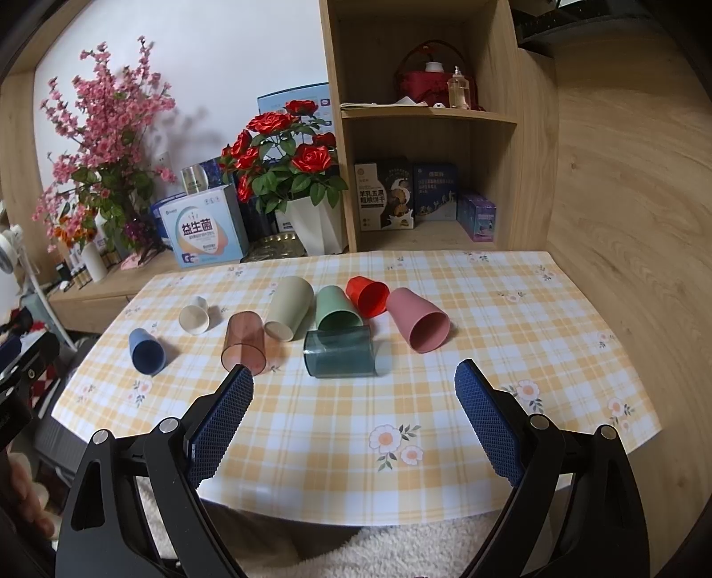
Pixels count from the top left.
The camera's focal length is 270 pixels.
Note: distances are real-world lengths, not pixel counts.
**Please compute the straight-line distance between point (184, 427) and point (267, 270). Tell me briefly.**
About 64.1 cm.

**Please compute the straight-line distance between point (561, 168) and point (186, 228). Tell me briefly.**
About 109.6 cm.

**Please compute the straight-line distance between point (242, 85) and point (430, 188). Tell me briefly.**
About 78.7 cm.

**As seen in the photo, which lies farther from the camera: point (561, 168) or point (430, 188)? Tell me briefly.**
Point (430, 188) is deeper.

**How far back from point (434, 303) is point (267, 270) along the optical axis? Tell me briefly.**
Roughly 17.4 cm farther from the camera.

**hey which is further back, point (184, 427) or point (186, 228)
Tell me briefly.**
Point (186, 228), it's more distant.

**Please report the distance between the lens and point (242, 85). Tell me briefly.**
It's 72.5 cm away.

